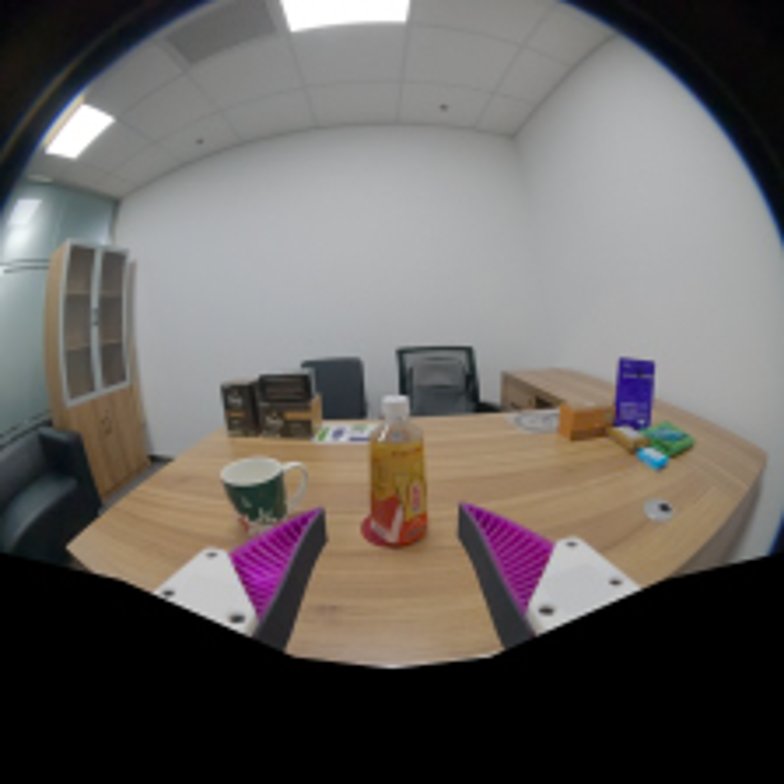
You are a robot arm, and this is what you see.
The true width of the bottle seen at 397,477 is 5.5 centimeters.
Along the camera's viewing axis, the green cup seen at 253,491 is 33.1 centimeters out.
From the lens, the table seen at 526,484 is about 47.9 centimeters away.
